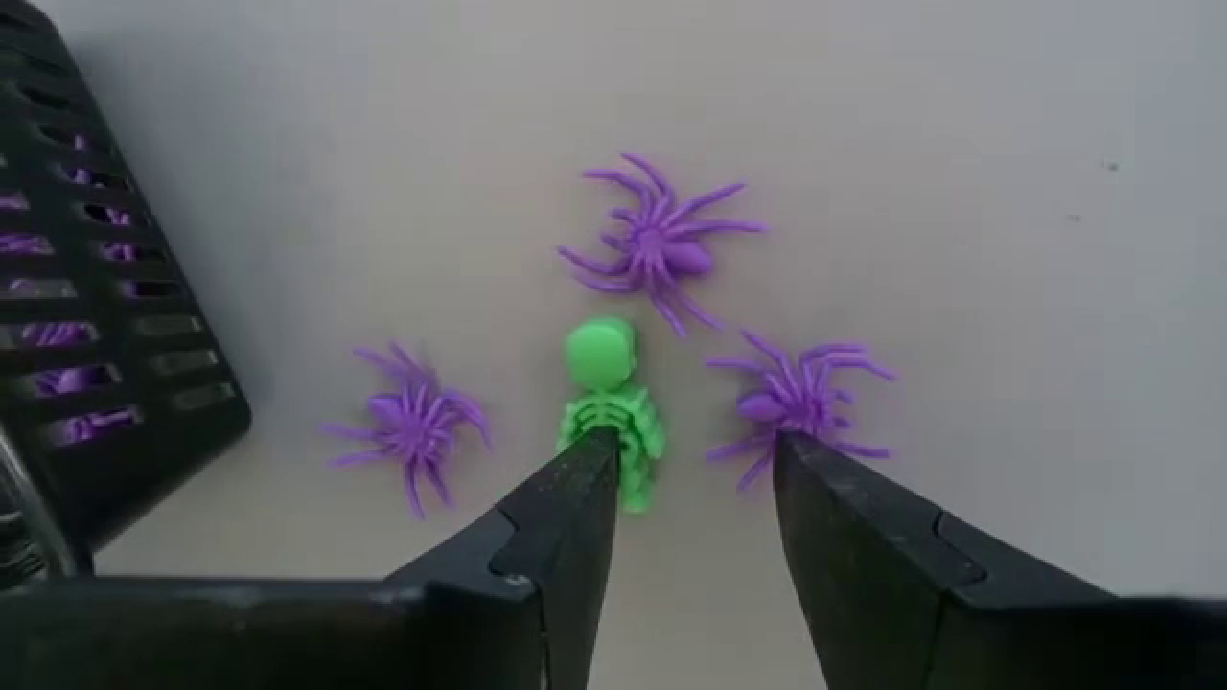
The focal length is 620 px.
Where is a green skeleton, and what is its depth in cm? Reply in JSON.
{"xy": [616, 405], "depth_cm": 11.4}
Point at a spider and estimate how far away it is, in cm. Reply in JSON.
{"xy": [658, 246], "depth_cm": 11.1}
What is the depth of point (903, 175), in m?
0.109
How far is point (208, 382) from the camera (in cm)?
12.3
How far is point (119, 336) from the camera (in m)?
0.107
